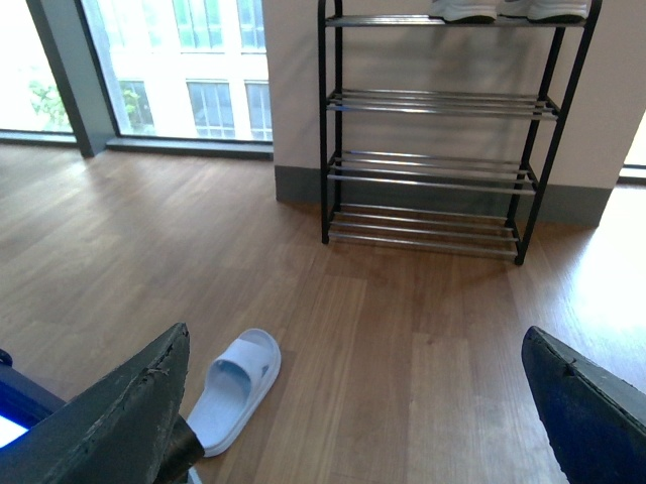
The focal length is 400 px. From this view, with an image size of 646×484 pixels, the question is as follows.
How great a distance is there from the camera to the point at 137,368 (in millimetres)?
79

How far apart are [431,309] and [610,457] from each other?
2.683 feet

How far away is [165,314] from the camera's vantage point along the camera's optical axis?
0.864 meters

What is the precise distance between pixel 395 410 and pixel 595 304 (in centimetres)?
53.3

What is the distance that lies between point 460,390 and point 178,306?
60.1 centimetres

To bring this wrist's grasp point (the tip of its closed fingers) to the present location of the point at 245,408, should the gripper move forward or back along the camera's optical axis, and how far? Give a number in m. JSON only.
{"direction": "forward", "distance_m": 0.560}

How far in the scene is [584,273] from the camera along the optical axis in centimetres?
95.9

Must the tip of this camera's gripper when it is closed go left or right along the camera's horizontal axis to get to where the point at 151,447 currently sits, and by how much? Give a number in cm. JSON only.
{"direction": "left", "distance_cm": 4.3}

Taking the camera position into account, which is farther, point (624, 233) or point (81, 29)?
point (81, 29)

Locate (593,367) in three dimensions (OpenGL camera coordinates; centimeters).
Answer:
(5.6, -2.5, -8.2)

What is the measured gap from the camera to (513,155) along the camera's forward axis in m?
1.049

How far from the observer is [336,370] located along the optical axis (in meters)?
0.737

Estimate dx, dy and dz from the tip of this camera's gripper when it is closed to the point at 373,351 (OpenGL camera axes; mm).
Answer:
(89, -179, -672)

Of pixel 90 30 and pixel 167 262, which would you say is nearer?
pixel 167 262

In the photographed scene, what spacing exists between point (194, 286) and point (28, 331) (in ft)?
1.119

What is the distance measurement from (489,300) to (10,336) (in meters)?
1.013

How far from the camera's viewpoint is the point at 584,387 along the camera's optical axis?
78mm

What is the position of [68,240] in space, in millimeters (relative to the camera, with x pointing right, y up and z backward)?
(-712, 18, -1113)

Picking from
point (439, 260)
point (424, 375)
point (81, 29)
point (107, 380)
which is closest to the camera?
point (107, 380)

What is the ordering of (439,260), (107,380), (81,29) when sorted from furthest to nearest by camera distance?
(81,29) > (439,260) > (107,380)

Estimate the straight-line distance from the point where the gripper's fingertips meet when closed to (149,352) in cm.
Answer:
4.7

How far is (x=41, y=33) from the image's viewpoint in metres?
1.373

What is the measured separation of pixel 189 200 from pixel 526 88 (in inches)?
39.77

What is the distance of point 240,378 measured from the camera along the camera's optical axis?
0.704 m

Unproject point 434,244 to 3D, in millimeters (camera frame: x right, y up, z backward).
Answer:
(286, 6, -1036)

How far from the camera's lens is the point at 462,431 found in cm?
63.2

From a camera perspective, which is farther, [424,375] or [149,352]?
[424,375]
